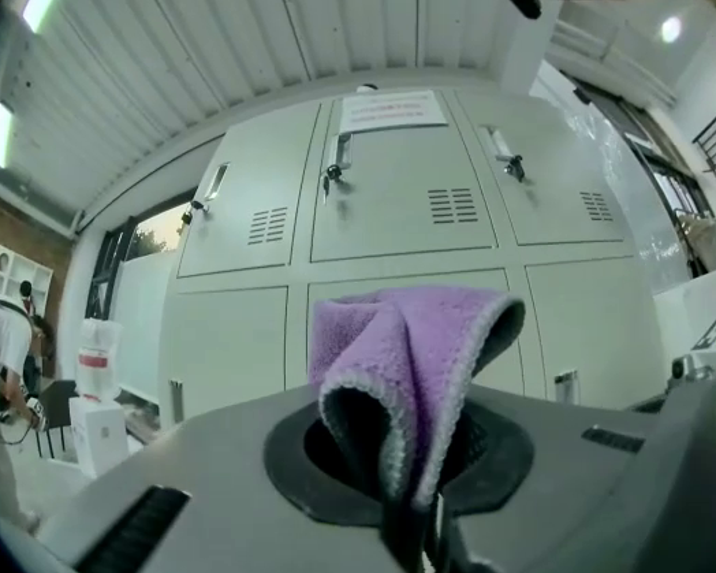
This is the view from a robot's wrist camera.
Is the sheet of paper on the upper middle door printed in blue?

No, the printing on that paper is red.

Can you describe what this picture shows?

A gripper holds a folded purple cloth with a grey edge in front of a bank of pale metal doors, in a room with a ribbed white ceiling and a person partly visible at the left.

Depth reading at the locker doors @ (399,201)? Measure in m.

0.281 meters.

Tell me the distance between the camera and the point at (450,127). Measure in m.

0.305 meters.

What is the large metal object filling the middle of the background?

It is a set of pale metal lockers.

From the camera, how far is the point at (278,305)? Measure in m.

0.277 meters.

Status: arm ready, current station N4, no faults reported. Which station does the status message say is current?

Station N4

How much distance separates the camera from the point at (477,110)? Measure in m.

0.307 meters.

